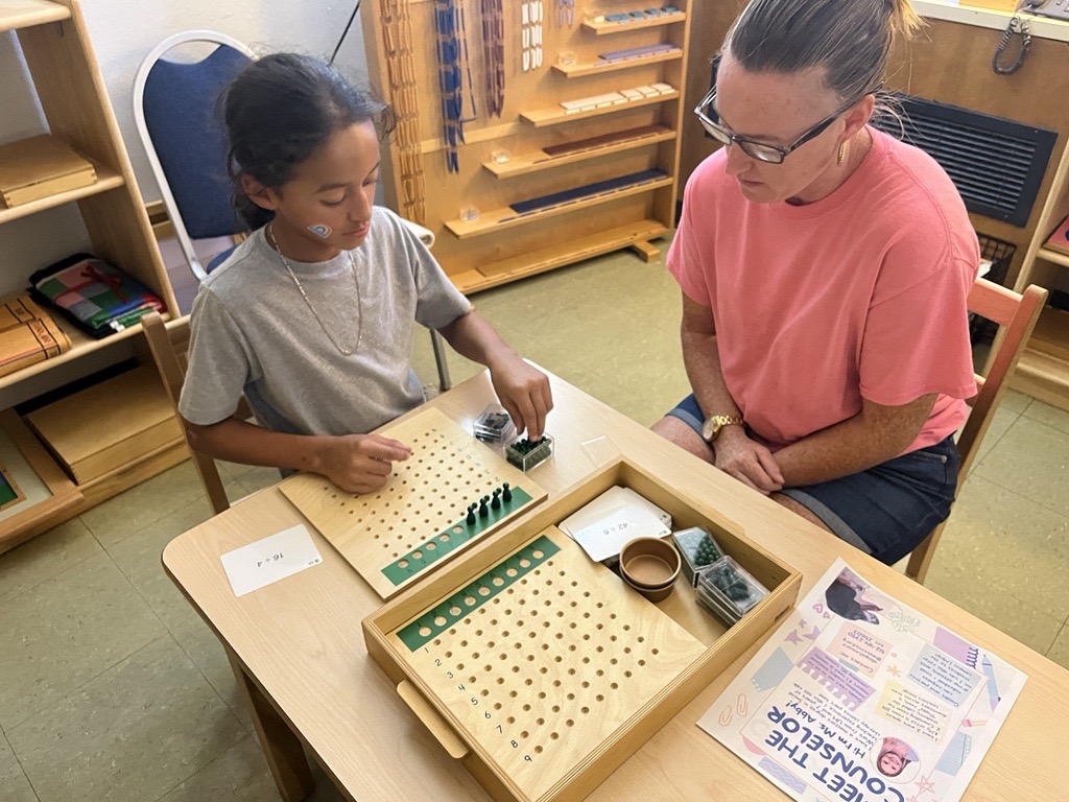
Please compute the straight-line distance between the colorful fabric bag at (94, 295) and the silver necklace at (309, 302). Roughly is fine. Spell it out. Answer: Ninety-eight centimetres
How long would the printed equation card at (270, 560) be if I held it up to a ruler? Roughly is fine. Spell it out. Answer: Eleven centimetres
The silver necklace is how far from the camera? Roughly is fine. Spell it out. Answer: One hundred forty centimetres
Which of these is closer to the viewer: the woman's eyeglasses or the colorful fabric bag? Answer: The woman's eyeglasses
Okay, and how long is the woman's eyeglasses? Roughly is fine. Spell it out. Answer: Thirteen centimetres
